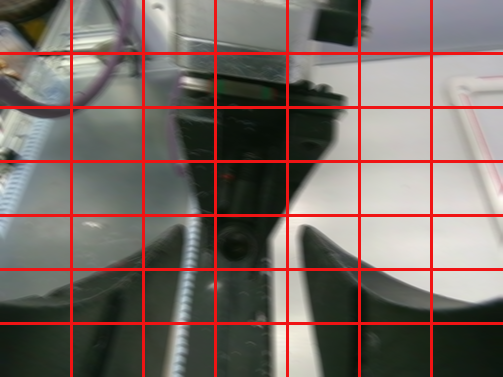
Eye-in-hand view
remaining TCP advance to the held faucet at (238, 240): 1.1 cm
